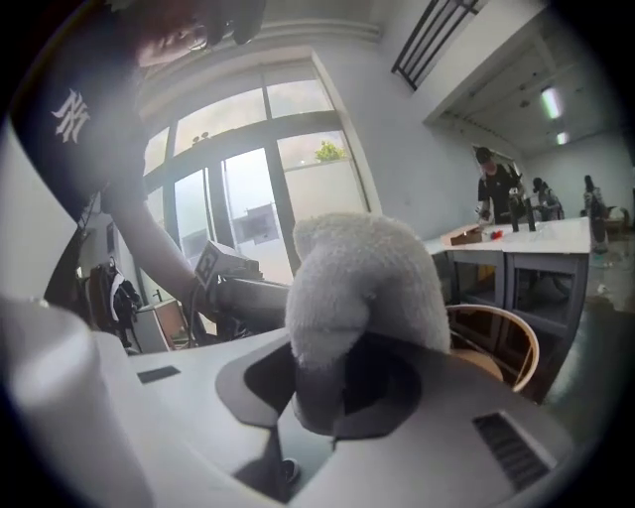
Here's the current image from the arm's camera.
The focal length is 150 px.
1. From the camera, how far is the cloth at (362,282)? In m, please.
Around 0.07 m.
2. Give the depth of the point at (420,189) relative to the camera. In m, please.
Around 1.56 m.
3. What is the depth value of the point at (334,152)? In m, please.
Around 1.82 m.
